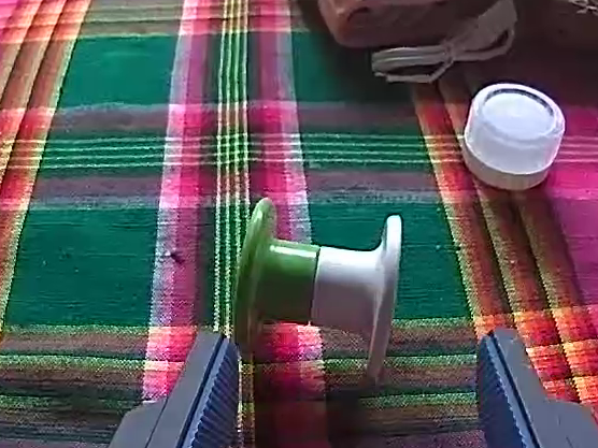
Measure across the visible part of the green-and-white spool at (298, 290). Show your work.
Physical size ≈ 3.1 cm
Edges: (234, 282), (395, 302)
Size in pixels = √((395 − 234)² + (302 − 282)²) = 162 px
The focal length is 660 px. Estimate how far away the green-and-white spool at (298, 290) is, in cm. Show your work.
Distance = focal length × physical size ÷ size in pixels = 660 × 3.1 ÷ 162 = 12.6 cm
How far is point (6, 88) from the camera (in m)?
0.192
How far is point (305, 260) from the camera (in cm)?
12.6
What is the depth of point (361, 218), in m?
0.172
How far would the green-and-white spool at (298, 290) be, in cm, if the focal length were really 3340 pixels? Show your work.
Distance = focal length × physical size ÷ size in pixels = 3340 × 3.1 ÷ 162 = 63.9 cm
